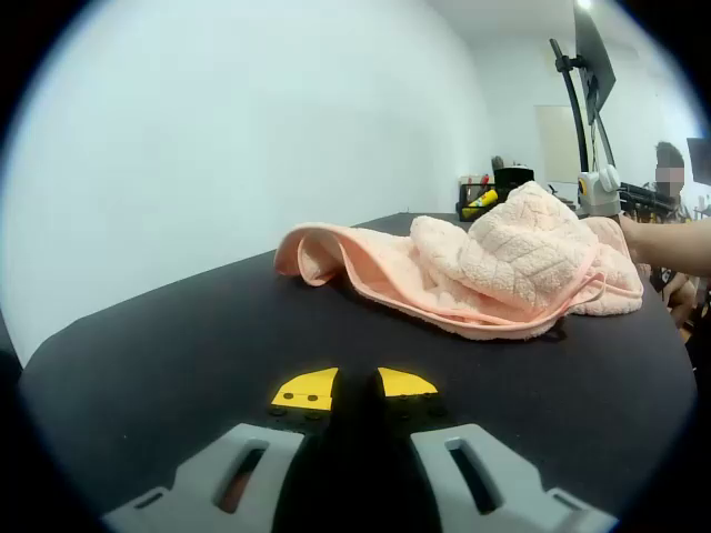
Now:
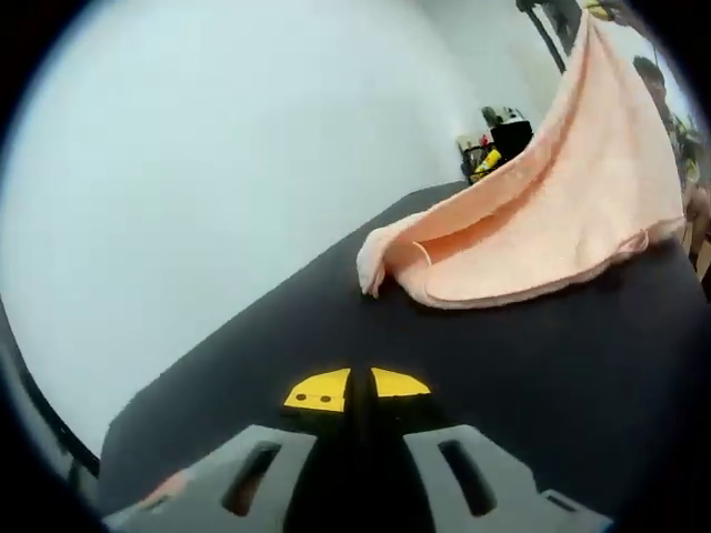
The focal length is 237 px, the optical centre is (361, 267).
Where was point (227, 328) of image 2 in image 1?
[191, 282]
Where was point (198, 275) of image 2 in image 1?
[180, 221]
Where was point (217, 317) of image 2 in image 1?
[185, 268]
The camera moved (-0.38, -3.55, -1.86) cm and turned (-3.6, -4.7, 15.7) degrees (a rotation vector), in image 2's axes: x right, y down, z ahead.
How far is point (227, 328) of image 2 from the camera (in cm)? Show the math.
In image 1: (191, 282)
Lens distortion: too large to triangulate
Estimated depth ≈ 40.2 cm
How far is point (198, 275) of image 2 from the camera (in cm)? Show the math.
In image 1: (180, 221)
Lens distortion: too large to triangulate
Estimated depth ≈ 39.5 cm
